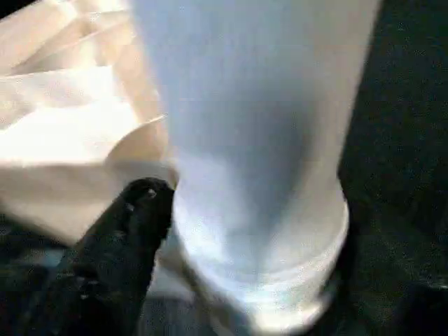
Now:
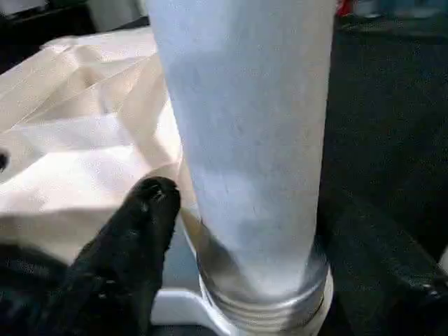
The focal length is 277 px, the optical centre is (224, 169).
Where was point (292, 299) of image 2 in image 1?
moved
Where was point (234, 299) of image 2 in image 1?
moved
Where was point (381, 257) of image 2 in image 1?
on the gripper
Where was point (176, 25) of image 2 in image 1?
moved
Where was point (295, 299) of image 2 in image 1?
moved
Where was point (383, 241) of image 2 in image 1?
on the gripper
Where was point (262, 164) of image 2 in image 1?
moved
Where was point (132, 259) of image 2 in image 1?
on the gripper
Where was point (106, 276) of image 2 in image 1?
on the gripper
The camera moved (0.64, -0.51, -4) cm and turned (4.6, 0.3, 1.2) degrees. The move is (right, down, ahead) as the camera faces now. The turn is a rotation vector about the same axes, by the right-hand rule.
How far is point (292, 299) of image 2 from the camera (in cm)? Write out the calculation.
In image 1: it moved, so can't triangulate
Estimated depth ~ 7.7 cm
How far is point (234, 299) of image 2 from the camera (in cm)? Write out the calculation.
In image 1: it moved, so can't triangulate
Estimated depth ~ 8.0 cm
